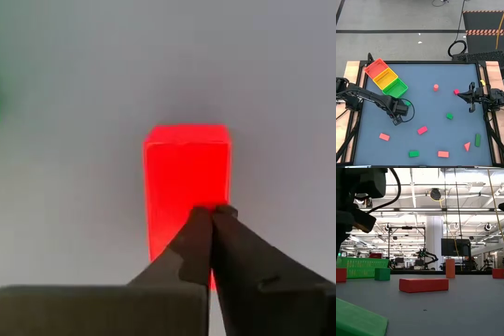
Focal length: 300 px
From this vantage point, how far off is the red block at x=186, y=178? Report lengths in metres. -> Approximately 0.105 m.
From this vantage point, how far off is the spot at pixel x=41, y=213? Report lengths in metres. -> Approximately 0.155 m.
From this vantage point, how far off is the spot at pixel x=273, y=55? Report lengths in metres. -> Approximately 0.119 m.
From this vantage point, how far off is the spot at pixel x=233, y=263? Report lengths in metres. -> Approximately 0.070 m.
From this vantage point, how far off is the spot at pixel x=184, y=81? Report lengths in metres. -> Approximately 0.126 m.
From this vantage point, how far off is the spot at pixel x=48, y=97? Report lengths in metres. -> Approximately 0.134 m.
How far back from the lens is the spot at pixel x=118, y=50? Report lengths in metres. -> Approximately 0.124 m.
